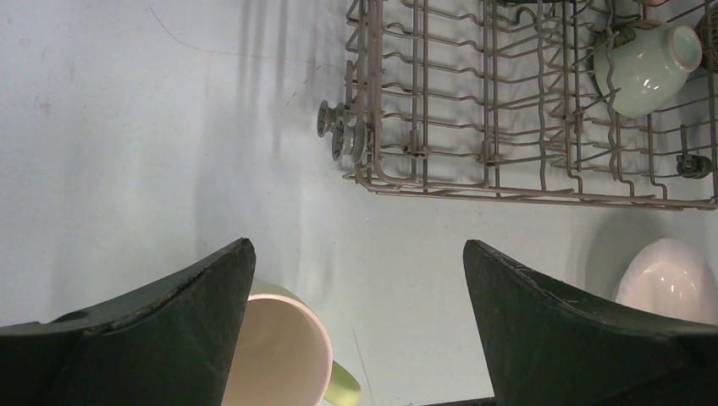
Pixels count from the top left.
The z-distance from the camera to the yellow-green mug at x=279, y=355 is 0.262 m.
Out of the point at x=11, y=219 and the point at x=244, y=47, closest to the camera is the point at x=11, y=219.
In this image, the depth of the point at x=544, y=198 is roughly 0.406 m.
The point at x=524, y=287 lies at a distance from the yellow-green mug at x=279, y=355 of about 0.215 m.
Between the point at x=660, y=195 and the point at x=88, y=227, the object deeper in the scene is the point at x=660, y=195.
